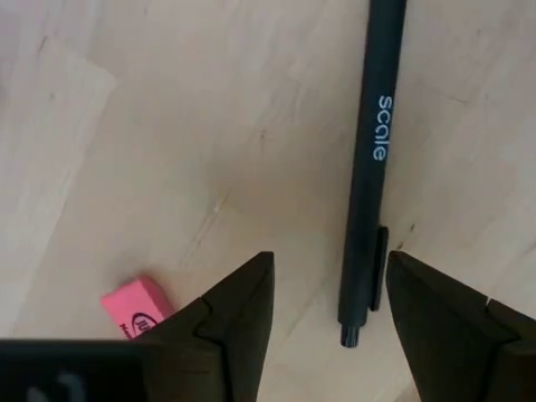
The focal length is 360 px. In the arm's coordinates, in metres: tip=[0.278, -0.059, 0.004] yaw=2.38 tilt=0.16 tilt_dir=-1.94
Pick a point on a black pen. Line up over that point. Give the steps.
Black pen: pixel (365, 243)
Spot straight below the gripper: (320, 247)
Error right in the picture: about 0.014 m
Error up in the picture: about 0.004 m
Picture right, in the arm's axes = (cos(yaw), sin(yaw)) = (cos(2.38), sin(2.38)) = (-0.724, 0.690)
Picture up, in the arm's axes = (-sin(yaw), cos(yaw)) = (-0.690, -0.724)
Move = error right * picture right + error up * picture up = 0.014 * (-0.724, 0.690) + 0.004 * (-0.690, -0.724) = (-0.013, 0.007) m
Target = tip + move = (0.278, -0.059) + (-0.013, 0.007) = (0.265, -0.052) m
Length of the move = sqrt((-0.013)^2 + 0.007^2) = 0.015 m
Already lined up (within 0.02 m)? 0.015 < 0.02, so yes
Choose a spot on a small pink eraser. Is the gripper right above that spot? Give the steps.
Small pink eraser: pixel (136, 305)
Spot straight below the gripper: (320, 247)
Error right in the picture: about -0.067 m
Error up in the picture: about -0.022 m
Picture right, in the arm's axes = (cos(yaw), sin(yaw)) = (cos(2.38), sin(2.38)) = (-0.724, 0.690)
Picture up, in the arm's axes = (-sin(yaw), cos(yaw)) = (-0.690, -0.724)
Move = error right * picture right + error up * picture up = -0.067 * (-0.724, 0.690) + (-0.022) * (-0.690, -0.724) = (0.064, -0.030) m
Target = tip + move = (0.278, -0.059) + (0.064, -0.030) = (0.342, -0.089) m
Length of the move = sqrt(0.064^2 + (-0.030)^2) = 0.071 m
Lined up (within 0.02 m)? 0.071 >= 0.02, so no
